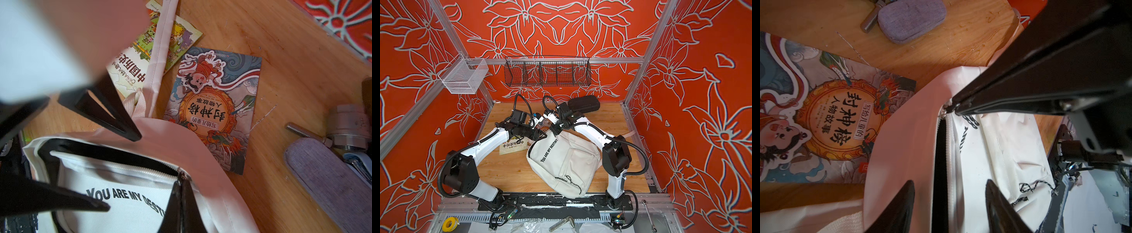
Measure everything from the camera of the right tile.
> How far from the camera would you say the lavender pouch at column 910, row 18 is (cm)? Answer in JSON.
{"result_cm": 25}
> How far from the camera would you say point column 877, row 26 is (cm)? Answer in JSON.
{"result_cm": 25}
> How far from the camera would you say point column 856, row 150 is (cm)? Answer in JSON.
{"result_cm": 19}
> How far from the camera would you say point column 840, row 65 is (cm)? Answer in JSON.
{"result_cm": 21}
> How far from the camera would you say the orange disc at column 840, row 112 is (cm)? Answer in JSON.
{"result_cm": 19}
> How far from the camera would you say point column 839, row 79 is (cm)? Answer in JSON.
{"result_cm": 20}
